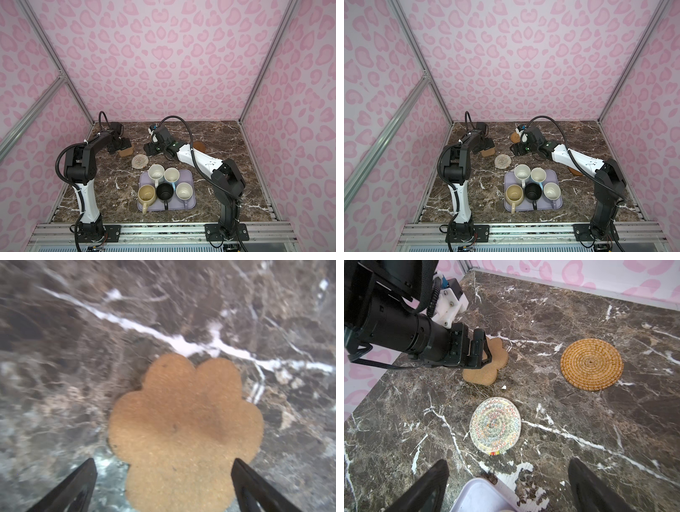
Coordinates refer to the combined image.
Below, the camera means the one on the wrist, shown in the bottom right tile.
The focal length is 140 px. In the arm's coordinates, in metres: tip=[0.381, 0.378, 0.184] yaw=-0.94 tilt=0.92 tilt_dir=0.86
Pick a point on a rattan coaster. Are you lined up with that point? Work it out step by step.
Rattan coaster: pixel (591, 363)
Where the gripper would land, going straight down: (533, 457)
Offset right in the picture ~ 0.124 m
Offset up in the picture ~ 0.153 m
Picture right, in the arm's axes = (cos(yaw), sin(yaw)) = (cos(-0.94), sin(-0.94)) = (0.590, -0.808)
Picture up, in the arm's axes = (-sin(yaw), cos(yaw)) = (0.808, 0.590)
Move = offset right * picture right + offset up * picture up = 0.124 * (0.590, -0.808) + 0.153 * (0.808, 0.590) = (0.197, -0.010) m
New position = tip + move = (0.381, 0.378) + (0.197, -0.010) = (0.578, 0.368) m
Length of the move = sqrt(0.197**2 + (-0.010)**2) = 0.197 m
Lined up (within 0.02 m)? 0.197 >= 0.02, so no
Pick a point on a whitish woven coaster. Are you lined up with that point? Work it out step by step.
Whitish woven coaster: pixel (495, 426)
Where the gripper would land, going straight down: (533, 457)
Offset right in the picture ~ -0.070 m
Offset up in the picture ~ 0.054 m
Picture right, in the arm's axes = (cos(yaw), sin(yaw)) = (cos(-0.94), sin(-0.94)) = (0.590, -0.808)
Picture up, in the arm's axes = (-sin(yaw), cos(yaw)) = (0.808, 0.590)
Move = offset right * picture right + offset up * picture up = -0.070 * (0.590, -0.808) + 0.054 * (0.808, 0.590) = (0.002, 0.088) m
New position = tip + move = (0.381, 0.378) + (0.002, 0.088) = (0.383, 0.466) m
Length of the move = sqrt(0.002**2 + 0.088**2) = 0.088 m
Lined up (within 0.02 m)? 0.088 >= 0.02, so no
